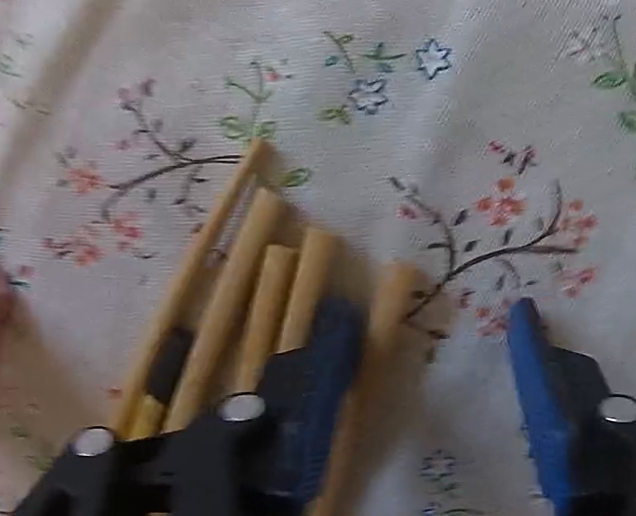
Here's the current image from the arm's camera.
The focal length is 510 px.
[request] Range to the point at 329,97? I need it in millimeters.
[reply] Roughly 120mm.
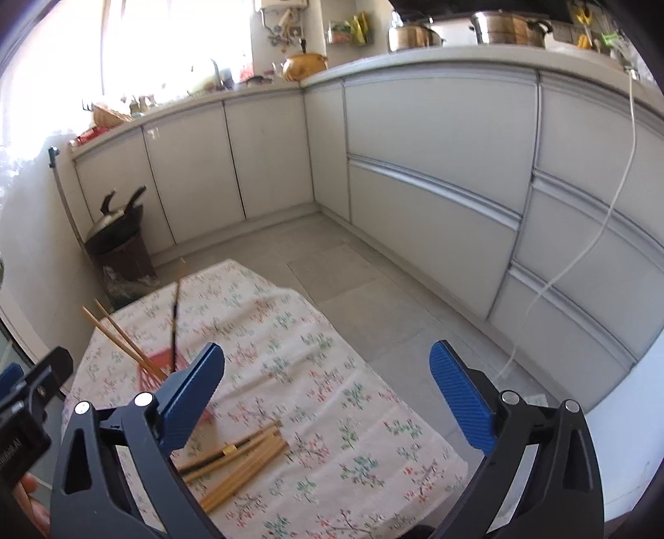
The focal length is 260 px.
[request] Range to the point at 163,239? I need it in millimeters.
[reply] Roughly 1104mm.
